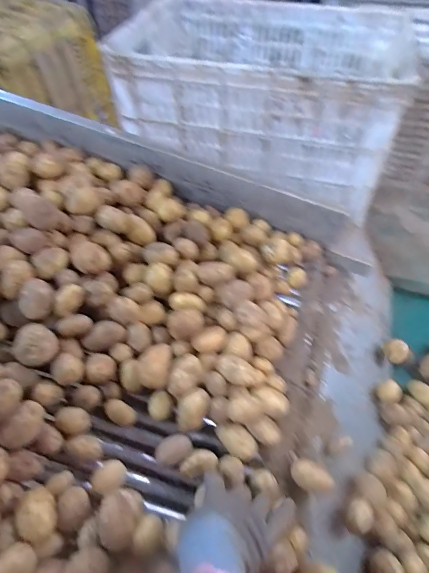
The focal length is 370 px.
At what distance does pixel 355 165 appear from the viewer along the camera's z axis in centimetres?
63.9

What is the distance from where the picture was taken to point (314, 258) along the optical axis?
0.749 m

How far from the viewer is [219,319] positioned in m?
0.591

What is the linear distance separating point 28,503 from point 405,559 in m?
0.517

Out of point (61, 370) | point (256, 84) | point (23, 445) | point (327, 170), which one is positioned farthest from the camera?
point (327, 170)

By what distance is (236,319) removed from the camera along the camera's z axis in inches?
22.81

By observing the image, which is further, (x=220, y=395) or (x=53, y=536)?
(x=220, y=395)

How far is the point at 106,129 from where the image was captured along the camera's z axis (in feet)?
2.352

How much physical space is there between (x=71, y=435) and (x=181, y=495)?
164 mm

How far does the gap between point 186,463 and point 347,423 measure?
29.1 cm

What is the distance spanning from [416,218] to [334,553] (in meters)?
0.766

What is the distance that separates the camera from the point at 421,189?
3.157 feet

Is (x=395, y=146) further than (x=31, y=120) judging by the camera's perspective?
Yes

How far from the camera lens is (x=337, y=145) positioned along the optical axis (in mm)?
635

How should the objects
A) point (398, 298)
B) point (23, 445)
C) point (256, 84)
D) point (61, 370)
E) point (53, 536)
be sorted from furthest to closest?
point (398, 298), point (256, 84), point (61, 370), point (23, 445), point (53, 536)

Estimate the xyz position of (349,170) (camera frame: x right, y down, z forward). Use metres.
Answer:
(0.242, -0.207, 0.651)

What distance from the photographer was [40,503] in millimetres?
402

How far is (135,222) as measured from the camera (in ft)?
2.034

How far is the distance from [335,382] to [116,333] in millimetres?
380

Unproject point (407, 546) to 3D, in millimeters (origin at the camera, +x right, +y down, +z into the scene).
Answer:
(284, 383, 523)

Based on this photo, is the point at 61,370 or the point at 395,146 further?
the point at 395,146

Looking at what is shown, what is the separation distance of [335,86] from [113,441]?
61.4 centimetres

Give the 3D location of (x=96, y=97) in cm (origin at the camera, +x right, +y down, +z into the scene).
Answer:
(-33.5, -53.6, 106.9)
